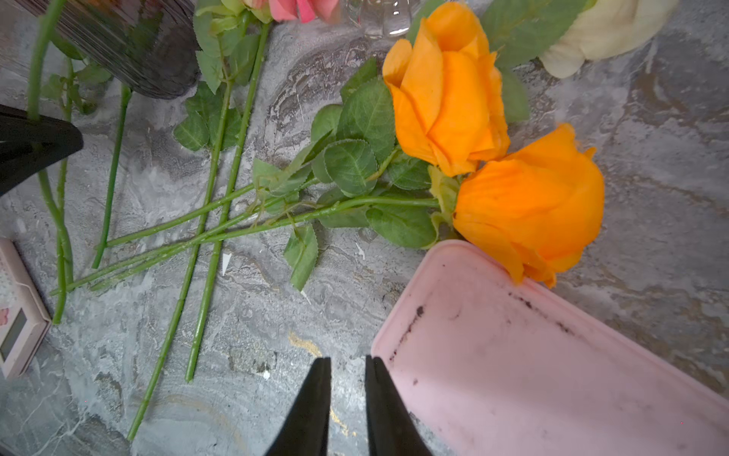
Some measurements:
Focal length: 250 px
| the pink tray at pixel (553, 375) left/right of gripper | Right. |
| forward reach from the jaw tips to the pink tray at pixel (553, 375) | 1.6 centimetres. |
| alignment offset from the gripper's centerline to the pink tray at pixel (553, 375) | Right 9.5 centimetres / down 2.5 centimetres. |
